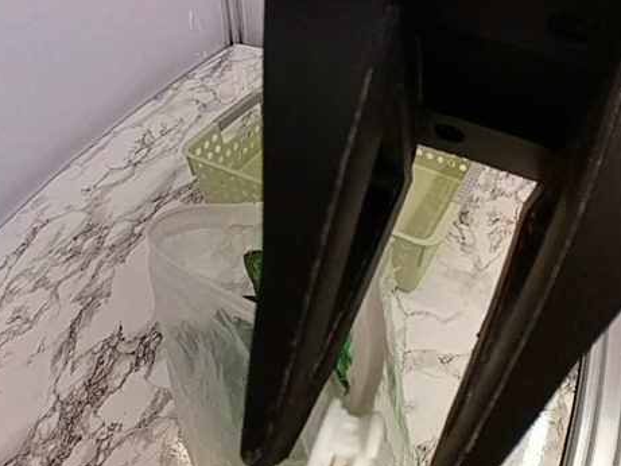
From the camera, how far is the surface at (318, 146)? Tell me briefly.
It's 2.2 in away.

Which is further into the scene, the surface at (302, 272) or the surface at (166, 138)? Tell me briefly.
I'd go with the surface at (166, 138).

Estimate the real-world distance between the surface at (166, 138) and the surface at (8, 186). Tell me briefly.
Around 9.7 in, point to point.

